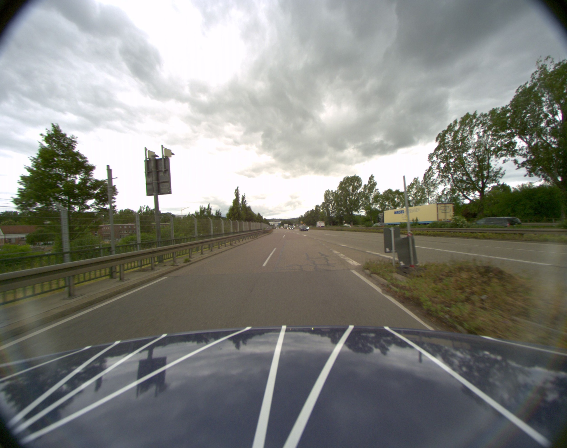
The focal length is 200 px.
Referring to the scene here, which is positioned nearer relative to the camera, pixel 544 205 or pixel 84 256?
pixel 84 256

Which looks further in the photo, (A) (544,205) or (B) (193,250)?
(A) (544,205)

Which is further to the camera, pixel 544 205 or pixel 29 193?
pixel 544 205

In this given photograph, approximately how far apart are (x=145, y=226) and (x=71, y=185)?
2.49 metres

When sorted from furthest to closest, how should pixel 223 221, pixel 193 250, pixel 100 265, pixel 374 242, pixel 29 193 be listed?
pixel 223 221
pixel 374 242
pixel 193 250
pixel 29 193
pixel 100 265

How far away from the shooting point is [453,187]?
131 ft

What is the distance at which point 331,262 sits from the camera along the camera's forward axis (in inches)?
350

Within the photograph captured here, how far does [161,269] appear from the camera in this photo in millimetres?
8046

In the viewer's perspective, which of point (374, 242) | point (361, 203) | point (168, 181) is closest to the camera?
point (168, 181)

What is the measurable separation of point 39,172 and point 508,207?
54.6 meters

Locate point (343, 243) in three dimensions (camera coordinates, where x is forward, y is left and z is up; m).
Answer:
(16.27, -4.83, -1.43)

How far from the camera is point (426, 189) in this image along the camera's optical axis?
49007mm

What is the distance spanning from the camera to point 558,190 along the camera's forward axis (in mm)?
29598

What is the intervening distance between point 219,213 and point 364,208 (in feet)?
185

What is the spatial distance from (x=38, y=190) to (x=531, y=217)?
54467mm

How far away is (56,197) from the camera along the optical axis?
655 cm

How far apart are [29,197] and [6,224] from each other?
2.98m

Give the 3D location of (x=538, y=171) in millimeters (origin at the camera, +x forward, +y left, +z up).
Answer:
(30684, -39049, 8451)

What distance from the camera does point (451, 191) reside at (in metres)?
45.9

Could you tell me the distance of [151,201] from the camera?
9.06 metres

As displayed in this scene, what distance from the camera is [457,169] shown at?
3795 cm

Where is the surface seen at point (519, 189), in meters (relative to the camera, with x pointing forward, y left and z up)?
(31.63, -37.37, 5.81)

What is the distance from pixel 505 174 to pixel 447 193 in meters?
9.04
